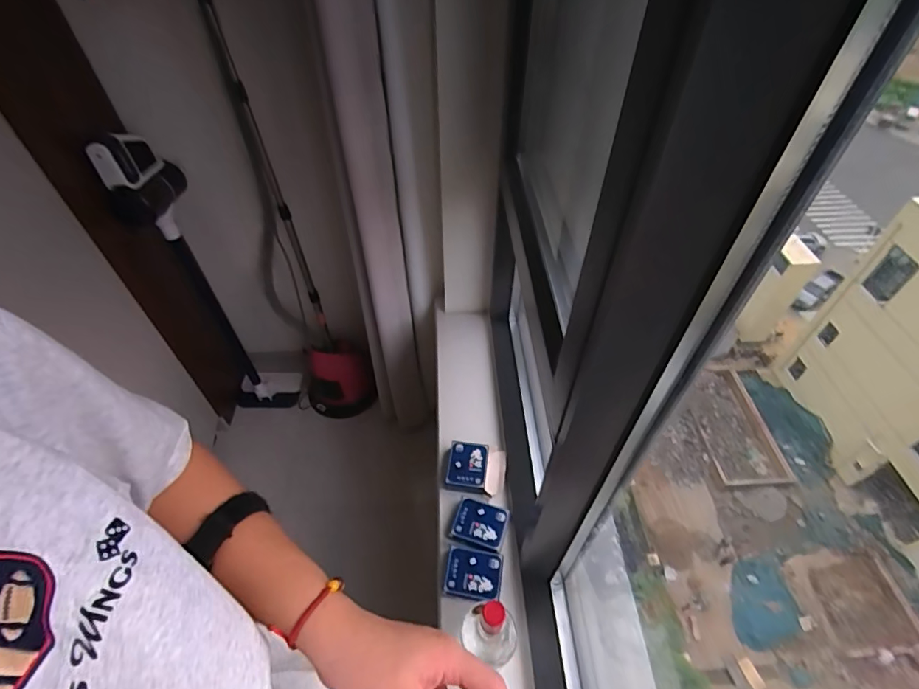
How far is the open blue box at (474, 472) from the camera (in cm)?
99.9
